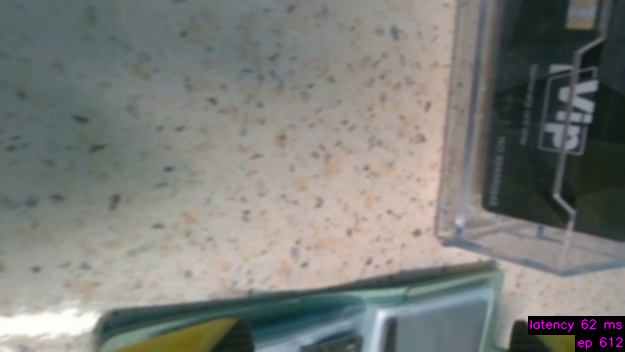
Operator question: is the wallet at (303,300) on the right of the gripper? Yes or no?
no
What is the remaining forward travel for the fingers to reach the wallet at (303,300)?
around 5 cm
